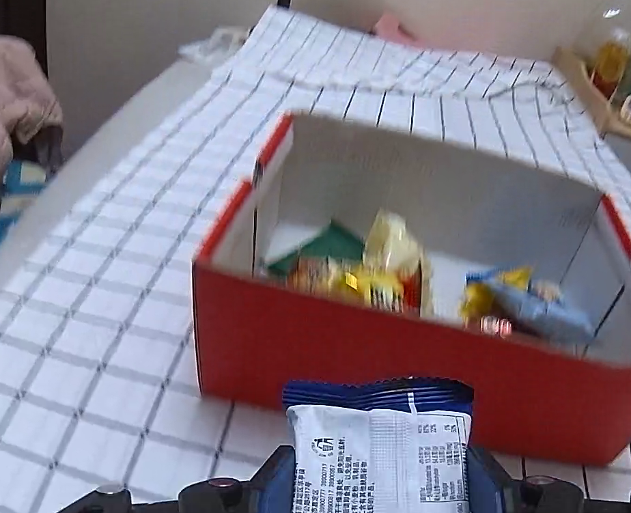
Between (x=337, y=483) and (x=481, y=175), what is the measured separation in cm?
32.9

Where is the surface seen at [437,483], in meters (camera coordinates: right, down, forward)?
(0.033, 0.062, 0.128)

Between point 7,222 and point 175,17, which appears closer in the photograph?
point 7,222

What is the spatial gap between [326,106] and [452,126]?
0.188 m

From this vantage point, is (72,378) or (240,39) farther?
(240,39)

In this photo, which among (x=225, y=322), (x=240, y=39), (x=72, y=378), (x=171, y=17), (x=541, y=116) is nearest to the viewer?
(x=225, y=322)

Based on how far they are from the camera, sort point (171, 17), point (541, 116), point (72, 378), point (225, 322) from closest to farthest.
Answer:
point (225, 322)
point (72, 378)
point (541, 116)
point (171, 17)

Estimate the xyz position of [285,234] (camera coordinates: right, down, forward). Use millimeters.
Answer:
(-27, -19, 447)

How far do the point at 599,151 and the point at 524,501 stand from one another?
852mm

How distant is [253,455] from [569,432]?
19.0 centimetres

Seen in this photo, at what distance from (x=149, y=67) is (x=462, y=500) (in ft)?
4.126

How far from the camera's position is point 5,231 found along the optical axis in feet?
2.848

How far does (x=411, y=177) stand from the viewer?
0.417m

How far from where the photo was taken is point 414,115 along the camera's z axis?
29.11 inches

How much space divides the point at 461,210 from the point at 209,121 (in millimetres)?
354

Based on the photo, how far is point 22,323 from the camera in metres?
0.333

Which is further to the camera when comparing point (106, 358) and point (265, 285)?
point (106, 358)

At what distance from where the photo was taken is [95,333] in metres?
0.335

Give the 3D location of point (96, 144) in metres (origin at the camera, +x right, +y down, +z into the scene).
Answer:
(-0.259, -0.138, 0.556)

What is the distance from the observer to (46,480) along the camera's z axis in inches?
9.55

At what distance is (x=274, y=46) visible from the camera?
0.890 metres

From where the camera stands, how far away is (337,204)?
441mm

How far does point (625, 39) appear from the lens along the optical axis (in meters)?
0.857
